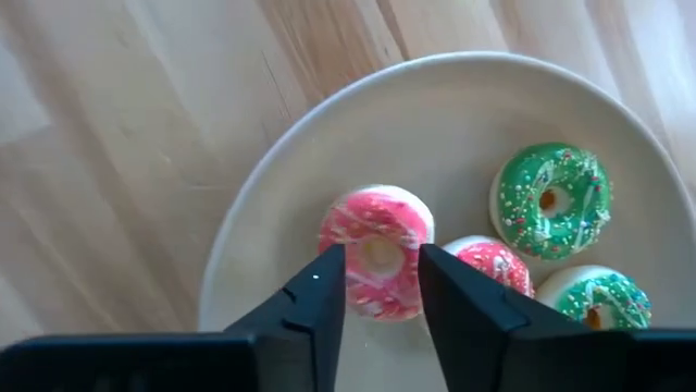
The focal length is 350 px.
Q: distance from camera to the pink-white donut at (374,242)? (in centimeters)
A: about 12.7 cm
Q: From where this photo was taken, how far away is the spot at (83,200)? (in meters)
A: about 0.136 m
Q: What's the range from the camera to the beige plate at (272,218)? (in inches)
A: about 5.1 in
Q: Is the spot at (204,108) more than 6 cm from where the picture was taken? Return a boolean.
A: true
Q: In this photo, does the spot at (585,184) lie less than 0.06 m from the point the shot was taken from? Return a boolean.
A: false
